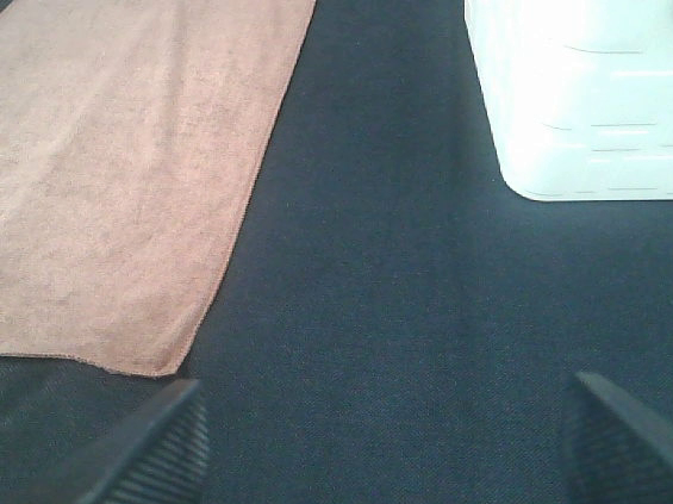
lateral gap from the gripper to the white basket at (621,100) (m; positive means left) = -0.160
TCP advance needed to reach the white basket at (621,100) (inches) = 11.5
